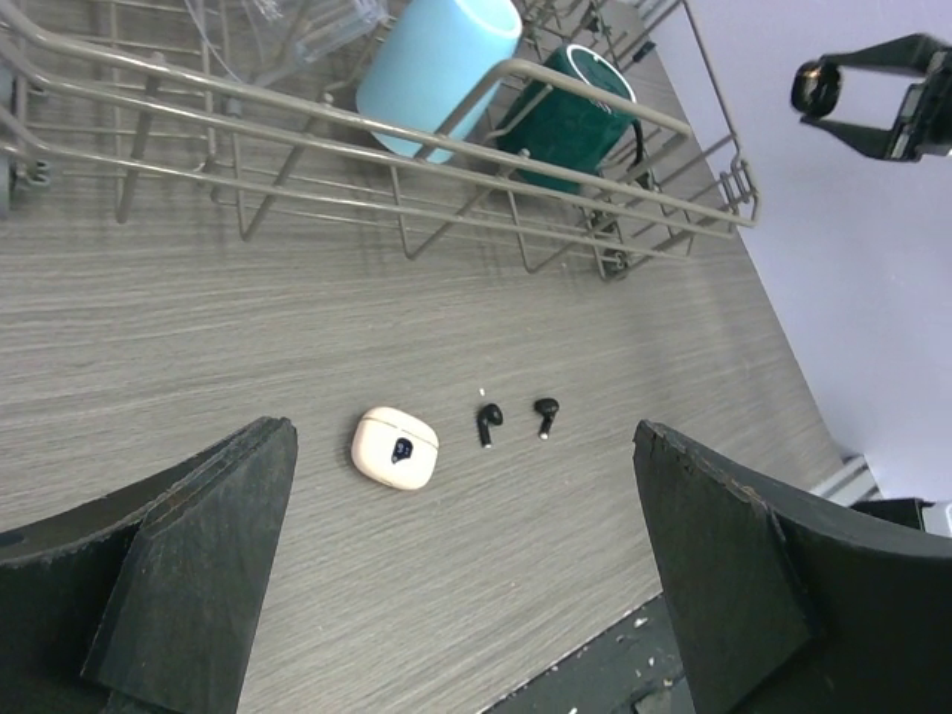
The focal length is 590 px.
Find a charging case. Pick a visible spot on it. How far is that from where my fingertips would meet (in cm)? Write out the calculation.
Where the fingertips would meet: at (464, 431), depth: about 14.9 cm
Charging case: at (394, 446), depth: about 34.5 cm
Forward = object depth - fingertip depth = 34.5 - 14.9 = 19.6 cm
Right of the fingertips: about -4.6 cm
Down from the fingertips: about 3.3 cm
Straight-line distance = sqrt(forward^2 + right^2 + down^2) = sqrt(19.6^2 + (-4.6)^2 + 3.3^2) = 20.4 cm
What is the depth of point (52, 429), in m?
0.272
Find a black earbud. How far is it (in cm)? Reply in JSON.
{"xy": [491, 415], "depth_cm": 41.2}
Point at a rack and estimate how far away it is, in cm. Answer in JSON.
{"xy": [146, 107], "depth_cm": 21.0}
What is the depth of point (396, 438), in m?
0.347
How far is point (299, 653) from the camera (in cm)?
29.9
